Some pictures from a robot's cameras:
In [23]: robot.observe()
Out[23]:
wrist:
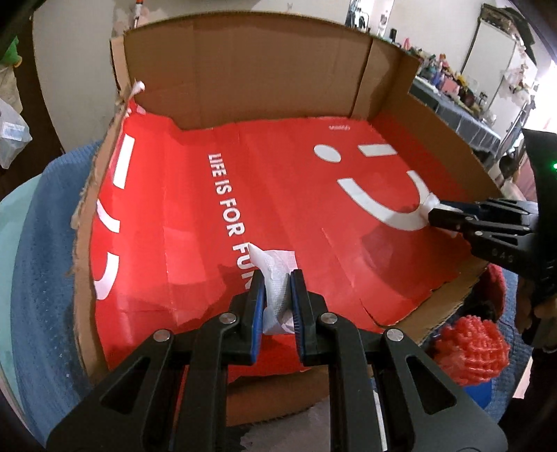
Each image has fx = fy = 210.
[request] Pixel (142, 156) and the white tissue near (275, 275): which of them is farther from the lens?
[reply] Pixel (142, 156).
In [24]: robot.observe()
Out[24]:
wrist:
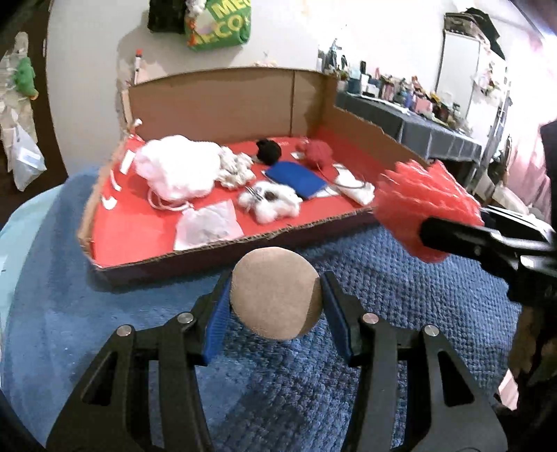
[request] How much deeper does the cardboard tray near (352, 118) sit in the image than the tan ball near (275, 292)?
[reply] About 206 millimeters.
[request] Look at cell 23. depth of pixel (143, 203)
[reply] About 128 millimeters.
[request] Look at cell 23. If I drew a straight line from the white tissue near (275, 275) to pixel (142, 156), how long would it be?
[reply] About 141 millimeters.
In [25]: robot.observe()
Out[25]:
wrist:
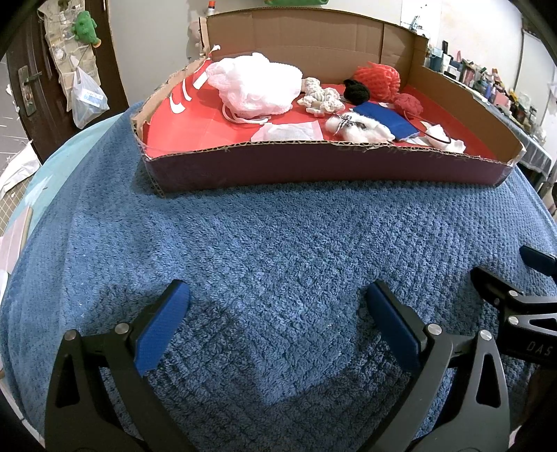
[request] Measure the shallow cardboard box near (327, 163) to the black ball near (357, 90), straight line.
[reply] About 185 millimeters.
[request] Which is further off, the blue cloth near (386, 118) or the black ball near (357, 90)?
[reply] The black ball.
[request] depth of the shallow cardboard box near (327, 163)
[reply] About 123 millimeters.
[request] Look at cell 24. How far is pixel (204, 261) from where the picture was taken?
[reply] About 150 millimeters.
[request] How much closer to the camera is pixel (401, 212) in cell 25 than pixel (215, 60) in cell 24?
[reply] 763 millimeters.
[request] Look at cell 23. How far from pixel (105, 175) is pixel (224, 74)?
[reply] About 157 millimeters.
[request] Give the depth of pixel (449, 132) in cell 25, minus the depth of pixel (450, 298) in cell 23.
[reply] 100 millimeters.
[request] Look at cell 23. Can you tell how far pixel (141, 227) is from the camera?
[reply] About 119 millimeters.
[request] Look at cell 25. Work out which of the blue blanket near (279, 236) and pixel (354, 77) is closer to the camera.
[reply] The blue blanket near (279, 236).
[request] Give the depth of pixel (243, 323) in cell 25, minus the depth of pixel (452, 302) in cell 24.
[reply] -57 millimeters.
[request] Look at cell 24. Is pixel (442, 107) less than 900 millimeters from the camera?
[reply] No.
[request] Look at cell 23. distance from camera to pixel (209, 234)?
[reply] About 149 millimeters.
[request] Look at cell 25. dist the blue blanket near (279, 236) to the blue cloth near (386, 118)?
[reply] About 188 millimeters.
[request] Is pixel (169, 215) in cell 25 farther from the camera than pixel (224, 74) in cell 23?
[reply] No.
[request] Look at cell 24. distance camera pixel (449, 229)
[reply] About 86 millimeters.
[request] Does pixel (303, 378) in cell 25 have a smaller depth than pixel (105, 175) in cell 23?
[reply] Yes.
